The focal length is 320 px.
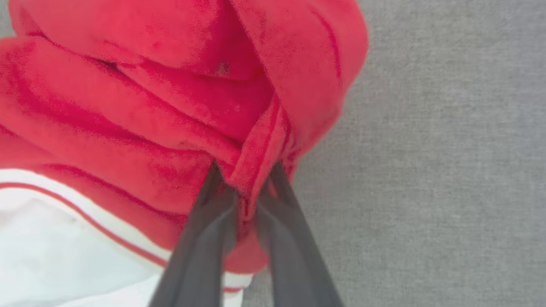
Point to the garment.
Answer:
(156, 44)

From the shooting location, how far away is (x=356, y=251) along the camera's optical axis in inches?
6.39

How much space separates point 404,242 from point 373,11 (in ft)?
0.381

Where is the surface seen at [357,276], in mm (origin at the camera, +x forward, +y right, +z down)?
(163, 41, 60)

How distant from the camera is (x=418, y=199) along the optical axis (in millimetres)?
160

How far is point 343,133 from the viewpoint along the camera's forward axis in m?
0.161

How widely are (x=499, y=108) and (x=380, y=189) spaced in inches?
2.74

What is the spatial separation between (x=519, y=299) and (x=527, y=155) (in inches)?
2.73

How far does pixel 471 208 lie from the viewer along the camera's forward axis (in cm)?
15.8

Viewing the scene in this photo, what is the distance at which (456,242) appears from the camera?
0.159 m

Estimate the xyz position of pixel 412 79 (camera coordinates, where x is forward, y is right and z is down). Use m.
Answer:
(0.159, 0.069, -0.037)

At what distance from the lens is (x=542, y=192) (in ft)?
0.512

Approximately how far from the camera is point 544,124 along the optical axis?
0.156 m

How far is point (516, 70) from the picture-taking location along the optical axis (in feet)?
0.513
